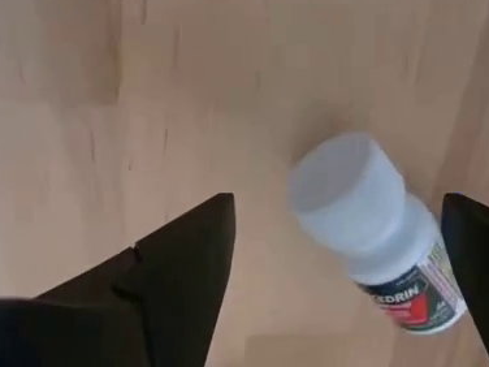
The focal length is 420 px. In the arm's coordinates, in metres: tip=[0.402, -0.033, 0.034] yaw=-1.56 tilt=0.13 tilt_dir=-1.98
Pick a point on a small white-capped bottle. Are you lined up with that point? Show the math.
Small white-capped bottle: at (372, 229)
Going straight down, the gripper lands at: (327, 168)
Offset right in the picture ≈ 0.012 m
Offset up in the picture ≈ -0.015 m
Picture right, in the arm's axes = (cos(yaw), sin(yaw)) = (cos(-1.56), sin(-1.56)) = (0.011, -1.000)
Picture up, in the arm's axes = (-sin(yaw), cos(yaw)) = (1.000, 0.011)
Move = offset right × picture right + offset up × picture up = 0.012 × (0.011, -1.000) + (-0.015) × (1.000, 0.011) = (-0.015, -0.012) m
Goal = tip + move = (0.402, -0.033) + (-0.015, -0.012) = (0.387, -0.045) m
Distance to move = √((-0.015)² + (-0.012)²) = 0.019 m
Lined up (within 0.02 m)? 0.019 < 0.02, so yes
